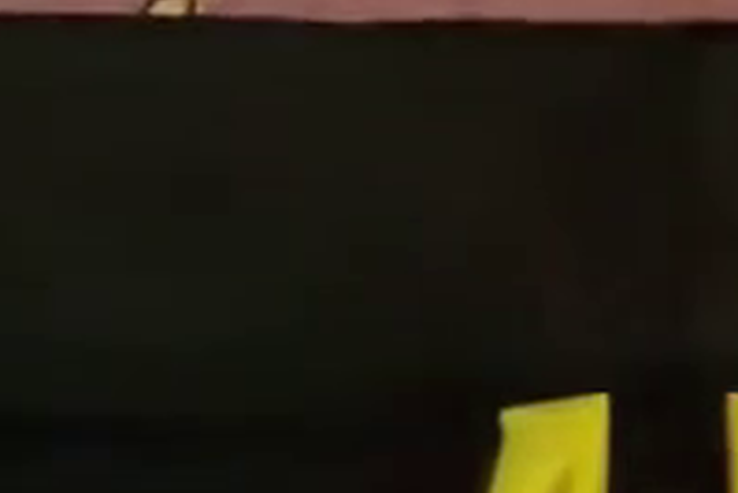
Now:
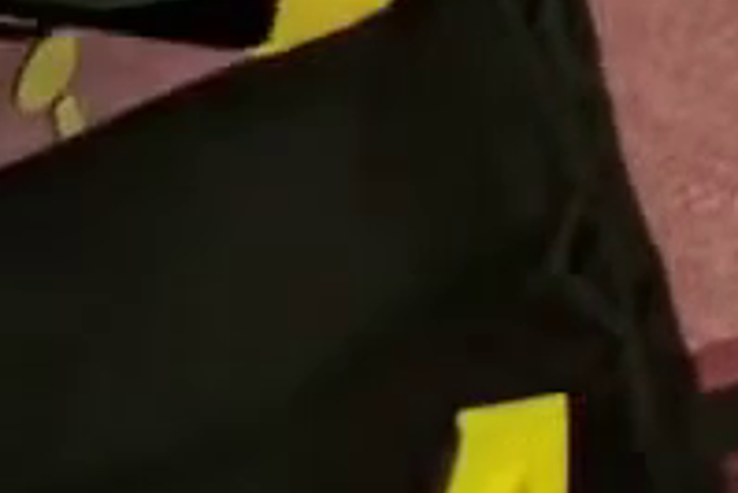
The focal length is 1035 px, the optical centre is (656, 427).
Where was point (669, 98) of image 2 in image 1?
out of view
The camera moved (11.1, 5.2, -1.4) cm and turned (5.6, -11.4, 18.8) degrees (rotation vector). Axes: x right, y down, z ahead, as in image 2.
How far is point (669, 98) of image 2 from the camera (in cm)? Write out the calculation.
In image 1: out of view, so can't triangulate
Depth: about 33.1 cm
